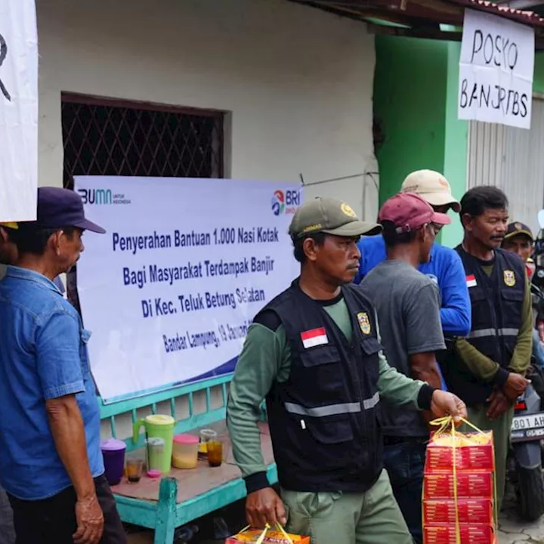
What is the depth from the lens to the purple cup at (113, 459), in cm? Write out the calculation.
Opposite edges: (113, 438), (113, 485)
Real span across the line of sight ≈ 21.0 cm
Apparent span = 485 − 438 = 47 px
Focal length ≈ 830 px
Depth = focal length × real span ÷ apparent span = 830 × 21.0 ÷ 47 = 370.9 cm
